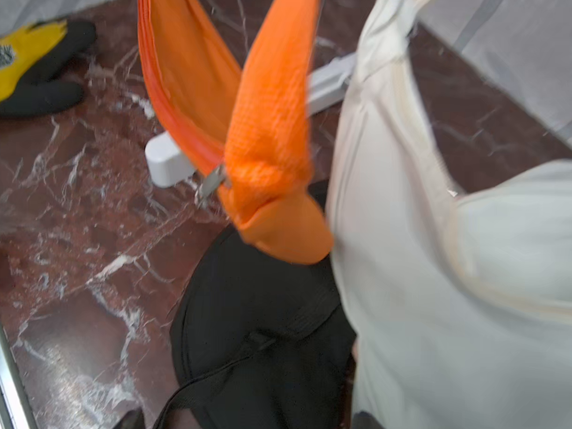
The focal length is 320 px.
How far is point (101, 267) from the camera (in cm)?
33.1
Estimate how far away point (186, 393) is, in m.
0.271
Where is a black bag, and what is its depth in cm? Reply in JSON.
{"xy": [263, 337], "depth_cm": 29.1}
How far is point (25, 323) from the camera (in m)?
0.305
